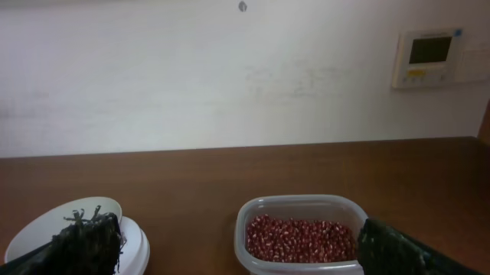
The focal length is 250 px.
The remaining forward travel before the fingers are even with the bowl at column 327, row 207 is 19.7 cm.
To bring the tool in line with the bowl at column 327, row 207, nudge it right.
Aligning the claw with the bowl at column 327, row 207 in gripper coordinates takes 11.4 cm to the right and 15.7 cm down.
